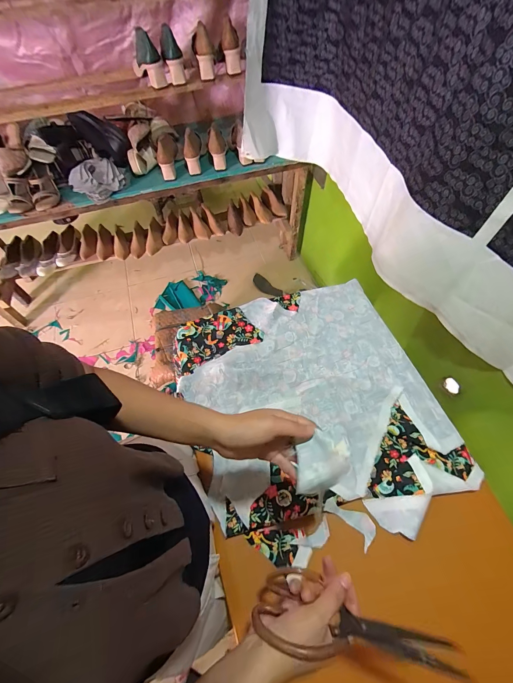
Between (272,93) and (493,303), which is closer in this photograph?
(493,303)

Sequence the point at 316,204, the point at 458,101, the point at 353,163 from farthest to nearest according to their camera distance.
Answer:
the point at 316,204, the point at 353,163, the point at 458,101

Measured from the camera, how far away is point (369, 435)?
0.546m

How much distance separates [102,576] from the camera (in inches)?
7.47

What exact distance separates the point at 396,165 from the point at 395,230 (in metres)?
0.158

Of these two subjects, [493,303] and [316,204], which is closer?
[493,303]

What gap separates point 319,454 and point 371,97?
0.953 m

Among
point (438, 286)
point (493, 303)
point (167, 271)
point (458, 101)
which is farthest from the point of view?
point (167, 271)

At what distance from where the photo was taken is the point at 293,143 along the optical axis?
1105mm

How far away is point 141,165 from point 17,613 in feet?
4.180

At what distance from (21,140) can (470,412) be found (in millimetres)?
1789

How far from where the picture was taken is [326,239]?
58.33 inches

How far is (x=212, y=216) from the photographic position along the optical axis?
4.847ft

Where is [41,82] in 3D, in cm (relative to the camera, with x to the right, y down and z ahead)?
(-78.0, -93.8, 103.6)

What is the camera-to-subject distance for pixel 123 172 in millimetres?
1102

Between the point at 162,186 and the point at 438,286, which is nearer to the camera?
the point at 438,286

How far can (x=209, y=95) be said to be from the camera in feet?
3.987

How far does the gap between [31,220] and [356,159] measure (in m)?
1.179

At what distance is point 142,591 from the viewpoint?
8.94 inches

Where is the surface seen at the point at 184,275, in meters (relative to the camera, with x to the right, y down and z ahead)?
(-0.412, -0.380, 1.648)

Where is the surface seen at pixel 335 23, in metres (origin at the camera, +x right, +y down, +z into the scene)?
(0.238, -0.962, 0.865)

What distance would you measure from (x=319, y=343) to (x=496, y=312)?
1.313ft

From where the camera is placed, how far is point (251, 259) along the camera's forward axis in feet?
5.880
